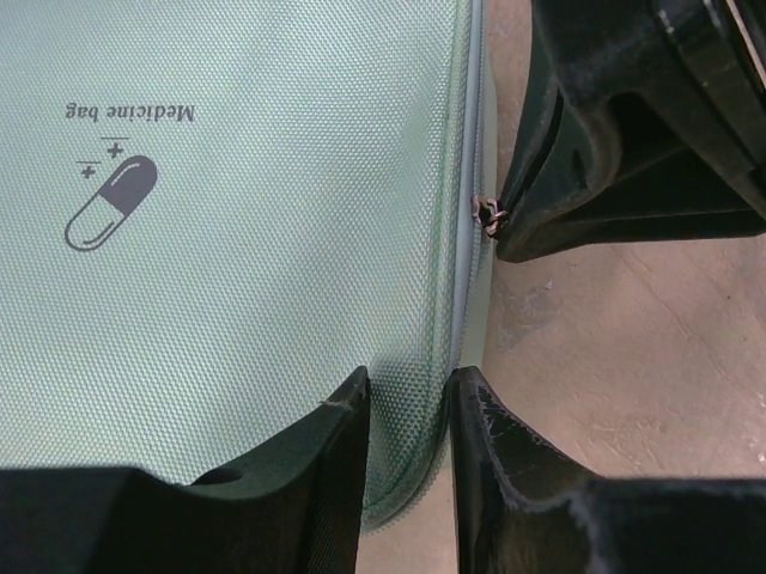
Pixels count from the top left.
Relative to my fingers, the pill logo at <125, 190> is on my left.
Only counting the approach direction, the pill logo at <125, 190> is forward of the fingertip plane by 64 mm.
